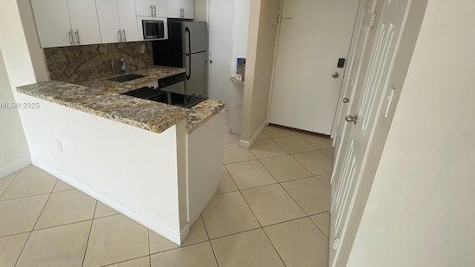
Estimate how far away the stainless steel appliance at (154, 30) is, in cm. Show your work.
Opposite edges: (142, 29), (164, 29)
Real size: about 33.3 cm
Apparent size = 164 - 142 = 22 px
Focal length: about 220 px
Depth = focal length * real size / apparent size = 220 * 33.3 / 22 = 333.0 cm
